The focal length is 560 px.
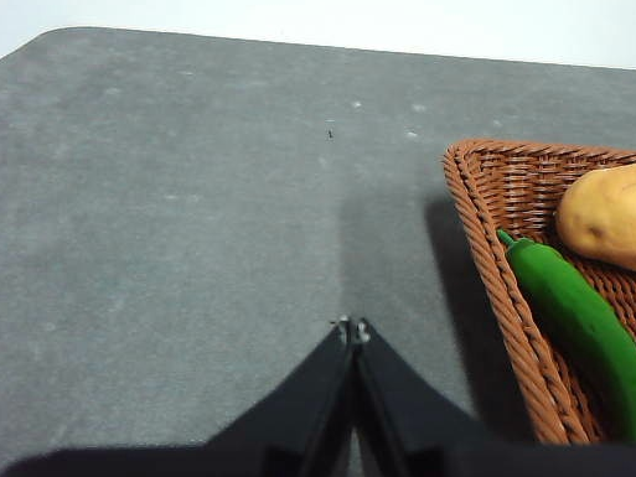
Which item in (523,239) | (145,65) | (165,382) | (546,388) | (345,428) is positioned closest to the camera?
(345,428)

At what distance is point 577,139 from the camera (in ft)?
1.745

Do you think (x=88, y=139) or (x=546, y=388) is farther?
(x=88, y=139)

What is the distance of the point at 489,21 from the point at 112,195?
21.56 inches

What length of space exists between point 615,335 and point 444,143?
0.288 meters

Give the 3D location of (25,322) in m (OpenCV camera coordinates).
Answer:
(-0.143, 0.041, 0.289)

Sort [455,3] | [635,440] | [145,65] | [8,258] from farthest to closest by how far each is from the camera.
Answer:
[455,3] → [145,65] → [8,258] → [635,440]

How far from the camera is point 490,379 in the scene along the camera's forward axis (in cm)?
27.3

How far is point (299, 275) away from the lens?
332 mm

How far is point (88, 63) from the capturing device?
60.6cm

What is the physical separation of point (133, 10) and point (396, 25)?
0.328m

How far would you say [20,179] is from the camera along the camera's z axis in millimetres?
401

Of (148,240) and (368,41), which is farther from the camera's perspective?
(368,41)

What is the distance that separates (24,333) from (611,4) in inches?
29.78

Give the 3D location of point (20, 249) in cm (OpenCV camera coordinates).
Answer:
(-17.0, 0.6, 33.7)

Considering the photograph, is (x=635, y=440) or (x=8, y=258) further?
(x=8, y=258)

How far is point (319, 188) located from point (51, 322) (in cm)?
20.1

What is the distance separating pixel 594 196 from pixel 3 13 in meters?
0.714

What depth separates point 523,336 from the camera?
0.700ft

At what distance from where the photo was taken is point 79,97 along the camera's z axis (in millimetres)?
528

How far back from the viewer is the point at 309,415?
88 millimetres

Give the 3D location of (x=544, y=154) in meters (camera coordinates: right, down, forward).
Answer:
(0.149, -0.055, 0.361)

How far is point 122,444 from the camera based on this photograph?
9.28 inches
